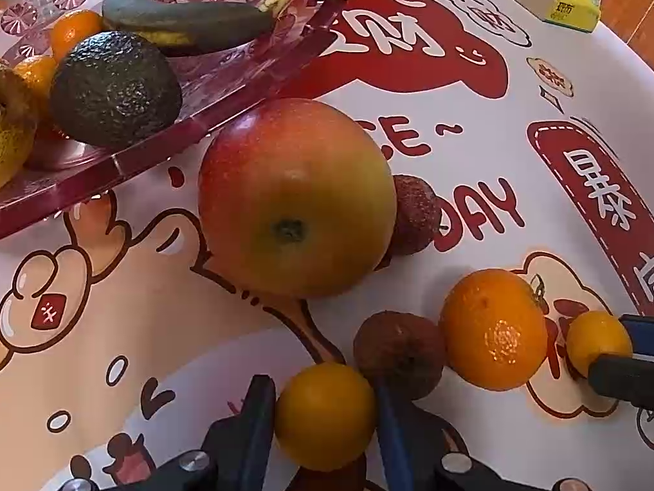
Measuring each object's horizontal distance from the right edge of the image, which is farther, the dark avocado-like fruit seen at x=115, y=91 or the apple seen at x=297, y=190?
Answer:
the dark avocado-like fruit
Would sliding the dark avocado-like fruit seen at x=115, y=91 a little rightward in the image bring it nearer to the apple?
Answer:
yes
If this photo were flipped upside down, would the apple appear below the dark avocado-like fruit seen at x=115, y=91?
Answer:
no
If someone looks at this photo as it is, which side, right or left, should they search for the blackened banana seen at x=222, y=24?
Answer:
left
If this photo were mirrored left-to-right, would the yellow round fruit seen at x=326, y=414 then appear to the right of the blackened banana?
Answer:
no
